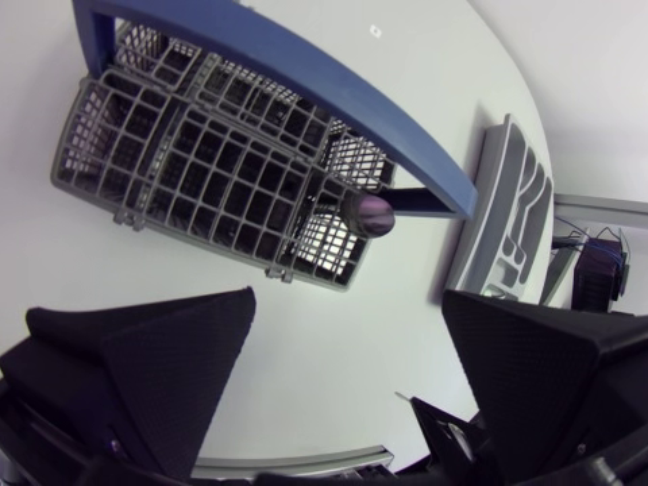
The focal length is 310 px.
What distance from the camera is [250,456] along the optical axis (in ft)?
1.129

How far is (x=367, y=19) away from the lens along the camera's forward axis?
32.7 cm

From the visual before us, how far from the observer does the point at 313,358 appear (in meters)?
0.368

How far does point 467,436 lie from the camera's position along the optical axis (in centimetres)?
19.9

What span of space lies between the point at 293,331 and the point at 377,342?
0.138 metres

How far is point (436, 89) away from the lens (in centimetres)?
40.6

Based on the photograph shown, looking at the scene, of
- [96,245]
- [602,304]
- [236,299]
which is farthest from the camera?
[602,304]

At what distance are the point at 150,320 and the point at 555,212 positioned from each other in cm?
102.6

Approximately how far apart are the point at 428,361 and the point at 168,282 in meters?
0.436

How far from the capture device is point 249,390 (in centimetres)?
32.9

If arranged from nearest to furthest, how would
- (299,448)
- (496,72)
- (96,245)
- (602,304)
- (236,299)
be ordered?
(236,299) → (96,245) → (299,448) → (496,72) → (602,304)

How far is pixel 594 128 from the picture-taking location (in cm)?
59.1

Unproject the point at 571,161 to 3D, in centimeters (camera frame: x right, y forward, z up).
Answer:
(88.2, 80.1, 27.8)

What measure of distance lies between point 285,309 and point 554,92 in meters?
0.835

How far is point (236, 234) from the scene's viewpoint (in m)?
0.179

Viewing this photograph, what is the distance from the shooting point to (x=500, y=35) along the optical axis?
490 millimetres

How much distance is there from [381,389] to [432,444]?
0.241 metres

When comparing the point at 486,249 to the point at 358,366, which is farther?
the point at 486,249

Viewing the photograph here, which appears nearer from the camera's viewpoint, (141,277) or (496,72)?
(141,277)

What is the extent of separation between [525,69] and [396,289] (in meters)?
0.652

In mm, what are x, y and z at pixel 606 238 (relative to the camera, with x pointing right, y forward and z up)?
(1302, 967, -10)

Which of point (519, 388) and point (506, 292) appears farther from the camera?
point (506, 292)

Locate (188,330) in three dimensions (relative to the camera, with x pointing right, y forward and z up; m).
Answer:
(-0.033, 0.068, -0.022)
